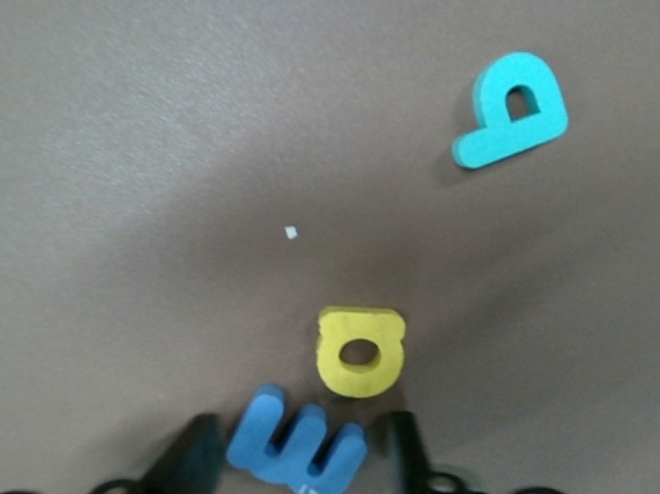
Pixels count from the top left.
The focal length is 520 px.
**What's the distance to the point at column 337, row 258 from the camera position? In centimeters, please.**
14.7

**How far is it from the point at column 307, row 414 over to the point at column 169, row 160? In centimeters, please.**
8.1

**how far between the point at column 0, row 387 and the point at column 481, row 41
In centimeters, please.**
16.6

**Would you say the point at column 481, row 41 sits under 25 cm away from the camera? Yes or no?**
yes

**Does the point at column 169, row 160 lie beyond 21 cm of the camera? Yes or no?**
no

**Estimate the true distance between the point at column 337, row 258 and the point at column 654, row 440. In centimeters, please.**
11.5

